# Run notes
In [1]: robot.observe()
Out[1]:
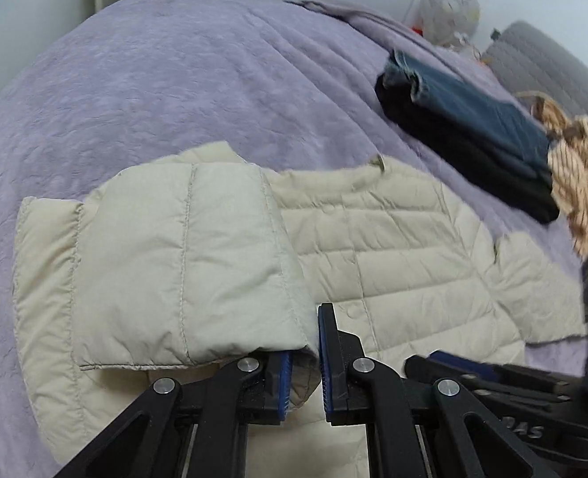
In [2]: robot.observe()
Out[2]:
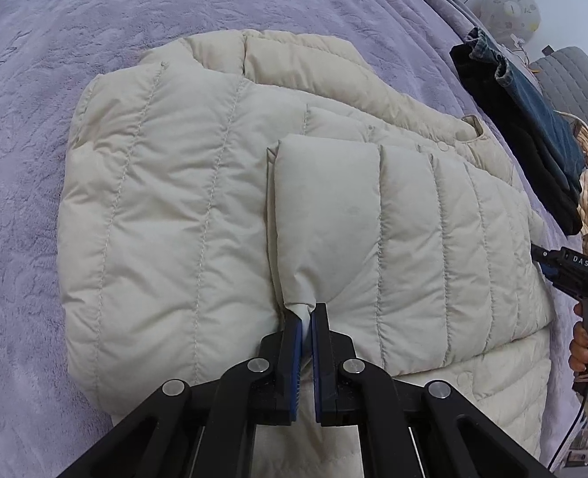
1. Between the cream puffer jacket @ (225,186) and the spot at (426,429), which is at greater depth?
The cream puffer jacket @ (225,186).
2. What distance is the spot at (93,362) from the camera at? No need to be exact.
Approximately 7 cm.
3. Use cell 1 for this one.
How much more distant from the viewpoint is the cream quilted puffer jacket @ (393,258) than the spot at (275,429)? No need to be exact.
Approximately 8 cm.
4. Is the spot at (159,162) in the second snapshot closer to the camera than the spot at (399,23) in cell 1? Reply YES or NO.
YES.
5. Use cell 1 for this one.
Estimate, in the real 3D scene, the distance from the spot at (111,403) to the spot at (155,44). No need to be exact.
Approximately 63 cm.
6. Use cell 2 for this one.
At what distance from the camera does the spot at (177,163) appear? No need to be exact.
Approximately 10 cm.
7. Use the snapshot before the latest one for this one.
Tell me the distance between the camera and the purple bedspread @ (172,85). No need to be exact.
Approximately 34 cm.
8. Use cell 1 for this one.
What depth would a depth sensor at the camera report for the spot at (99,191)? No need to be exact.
Approximately 17 cm.
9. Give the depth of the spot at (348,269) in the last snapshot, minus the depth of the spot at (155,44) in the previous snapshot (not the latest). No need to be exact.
-31 cm.
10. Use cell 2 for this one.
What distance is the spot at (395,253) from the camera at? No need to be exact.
Approximately 12 cm.
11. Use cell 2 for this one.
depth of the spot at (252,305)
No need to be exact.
Approximately 10 cm.
